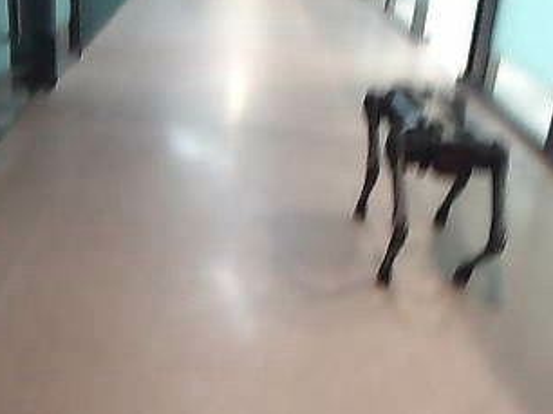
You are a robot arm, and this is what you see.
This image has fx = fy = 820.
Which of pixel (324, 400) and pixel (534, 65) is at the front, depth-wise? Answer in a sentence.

That would be pixel (324, 400).

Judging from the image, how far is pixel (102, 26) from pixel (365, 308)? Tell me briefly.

Around 2.9 m.

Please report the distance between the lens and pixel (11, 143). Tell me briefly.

Close to 2.7 m.

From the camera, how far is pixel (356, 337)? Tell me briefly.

Depth: 1.8 m.

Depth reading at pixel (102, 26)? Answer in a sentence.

I'd say 4.3 m.

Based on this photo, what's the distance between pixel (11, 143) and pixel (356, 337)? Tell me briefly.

Estimated: 1.5 m.

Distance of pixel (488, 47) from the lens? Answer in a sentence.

That's 3.5 m.

